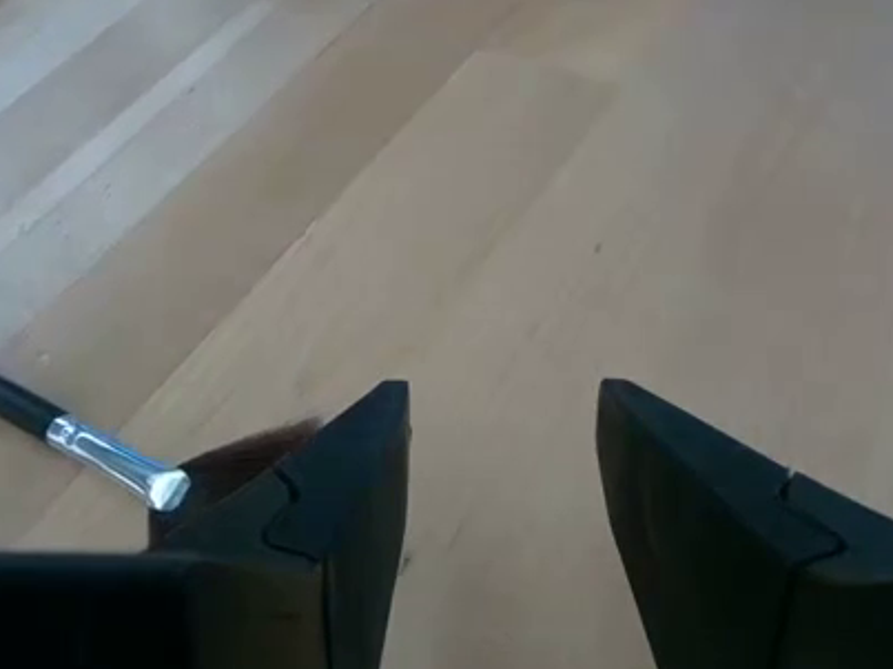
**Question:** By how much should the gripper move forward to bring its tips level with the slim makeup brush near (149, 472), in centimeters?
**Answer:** Estimated 3.5 cm.

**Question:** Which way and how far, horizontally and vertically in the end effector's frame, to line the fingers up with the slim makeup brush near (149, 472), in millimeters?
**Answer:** It's 68 mm to the left and 34 mm down in the gripper's frame.

